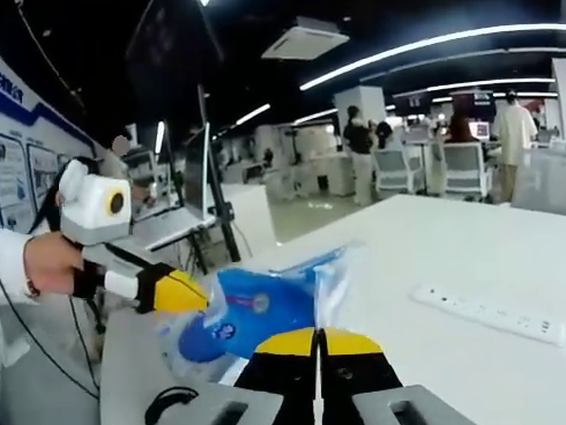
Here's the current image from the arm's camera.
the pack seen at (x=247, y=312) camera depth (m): 0.2
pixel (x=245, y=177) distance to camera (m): 5.0
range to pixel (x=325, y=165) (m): 4.6
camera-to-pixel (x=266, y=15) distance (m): 2.2
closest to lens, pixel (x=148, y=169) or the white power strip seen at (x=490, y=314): white power strip seen at (x=490, y=314)
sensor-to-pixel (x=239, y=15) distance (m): 2.1
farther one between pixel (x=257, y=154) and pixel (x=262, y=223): pixel (x=257, y=154)
